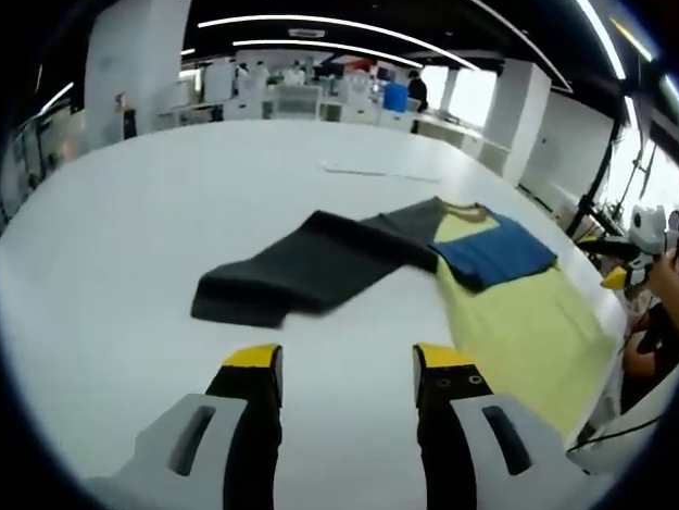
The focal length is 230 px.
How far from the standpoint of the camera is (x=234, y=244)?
0.25 m

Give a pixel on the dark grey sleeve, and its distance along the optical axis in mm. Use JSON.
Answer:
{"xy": [304, 264], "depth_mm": 238}

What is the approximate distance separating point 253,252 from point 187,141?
0.61 metres

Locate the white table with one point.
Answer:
(142, 233)

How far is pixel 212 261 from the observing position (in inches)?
8.81

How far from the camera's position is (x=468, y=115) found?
417.6 cm

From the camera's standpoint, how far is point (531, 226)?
0.43 metres

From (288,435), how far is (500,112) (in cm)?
492.1

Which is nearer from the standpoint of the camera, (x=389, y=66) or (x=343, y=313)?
(x=343, y=313)

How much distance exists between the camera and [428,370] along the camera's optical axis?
0.08m

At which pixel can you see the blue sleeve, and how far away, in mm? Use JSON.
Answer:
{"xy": [497, 248], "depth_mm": 311}

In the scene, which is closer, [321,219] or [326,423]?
[326,423]

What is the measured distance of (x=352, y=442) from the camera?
4.72 inches

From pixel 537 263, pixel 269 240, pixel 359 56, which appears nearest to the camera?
pixel 269 240

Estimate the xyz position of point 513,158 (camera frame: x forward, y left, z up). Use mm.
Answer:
(3008, -3116, 1726)

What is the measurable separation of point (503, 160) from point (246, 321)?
448.7 centimetres

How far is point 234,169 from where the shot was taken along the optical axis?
405 mm

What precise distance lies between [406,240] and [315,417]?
0.681 feet

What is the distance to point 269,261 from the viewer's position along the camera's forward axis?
0.23 metres

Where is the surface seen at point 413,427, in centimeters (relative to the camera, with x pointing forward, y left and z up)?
(12.9, -5.3, -12.8)
